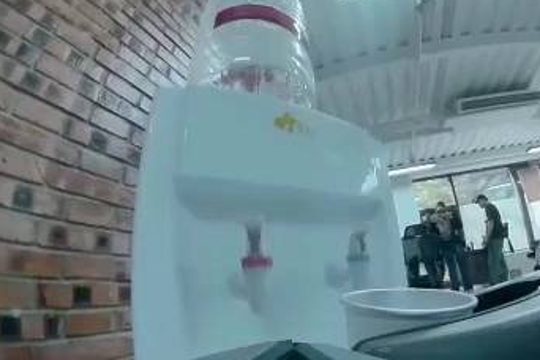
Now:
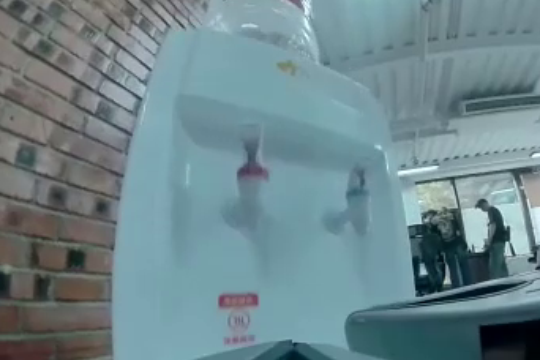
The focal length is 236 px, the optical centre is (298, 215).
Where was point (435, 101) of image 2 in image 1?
[430, 101]
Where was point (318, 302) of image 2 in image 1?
hidden
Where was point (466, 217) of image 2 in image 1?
[464, 213]
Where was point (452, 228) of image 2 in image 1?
[450, 227]
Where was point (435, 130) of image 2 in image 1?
[431, 129]
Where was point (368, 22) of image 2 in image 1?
[362, 24]
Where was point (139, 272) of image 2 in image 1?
[160, 358]
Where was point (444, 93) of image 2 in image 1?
[439, 93]
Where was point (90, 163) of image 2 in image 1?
[88, 197]
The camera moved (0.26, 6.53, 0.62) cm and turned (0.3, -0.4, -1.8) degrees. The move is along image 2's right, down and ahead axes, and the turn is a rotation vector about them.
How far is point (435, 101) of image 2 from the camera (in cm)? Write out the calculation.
Same point in image 1: (430, 101)
Lens distortion: too large to triangulate
Depth ≈ 302.5 cm
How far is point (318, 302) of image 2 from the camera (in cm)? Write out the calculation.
Same point in image 1: hidden, so can't triangulate
Depth ≈ 22.6 cm
